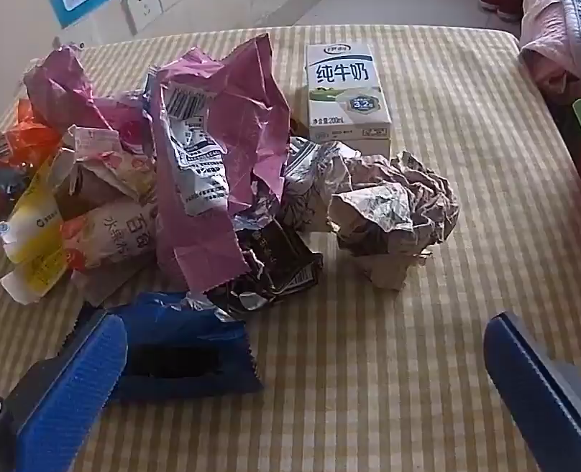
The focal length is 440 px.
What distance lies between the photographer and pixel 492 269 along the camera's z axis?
23.8cm

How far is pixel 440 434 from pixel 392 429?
0.077 feet

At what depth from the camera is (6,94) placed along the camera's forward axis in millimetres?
600

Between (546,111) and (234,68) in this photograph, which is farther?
(546,111)

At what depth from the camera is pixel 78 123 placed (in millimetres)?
283

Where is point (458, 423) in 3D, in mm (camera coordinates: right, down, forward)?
(79, 92, 189)

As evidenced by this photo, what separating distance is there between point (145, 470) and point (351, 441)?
0.102 metres

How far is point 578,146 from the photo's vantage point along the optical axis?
0.300 meters

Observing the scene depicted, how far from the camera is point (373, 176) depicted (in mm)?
215

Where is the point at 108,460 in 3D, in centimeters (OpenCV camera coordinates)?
(-9.3, 11.7, 19.3)

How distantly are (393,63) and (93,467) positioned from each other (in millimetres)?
379

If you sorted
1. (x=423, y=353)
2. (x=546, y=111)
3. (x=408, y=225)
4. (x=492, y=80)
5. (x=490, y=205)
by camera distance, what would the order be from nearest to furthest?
1. (x=408, y=225)
2. (x=423, y=353)
3. (x=490, y=205)
4. (x=546, y=111)
5. (x=492, y=80)

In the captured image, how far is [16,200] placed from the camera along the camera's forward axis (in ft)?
0.917

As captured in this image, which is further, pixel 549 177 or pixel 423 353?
pixel 549 177

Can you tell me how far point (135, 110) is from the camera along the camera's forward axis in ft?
1.019

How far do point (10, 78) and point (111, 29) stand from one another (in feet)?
0.785

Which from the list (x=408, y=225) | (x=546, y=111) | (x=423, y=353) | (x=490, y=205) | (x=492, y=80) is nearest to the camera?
(x=408, y=225)

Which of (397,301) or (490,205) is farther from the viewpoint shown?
(490,205)

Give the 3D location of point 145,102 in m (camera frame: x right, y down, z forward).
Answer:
(-0.108, -0.097, 0.305)

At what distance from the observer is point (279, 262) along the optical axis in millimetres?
239

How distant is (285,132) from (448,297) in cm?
13.0

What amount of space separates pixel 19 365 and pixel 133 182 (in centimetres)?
13.5

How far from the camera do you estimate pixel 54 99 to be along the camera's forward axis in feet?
0.872
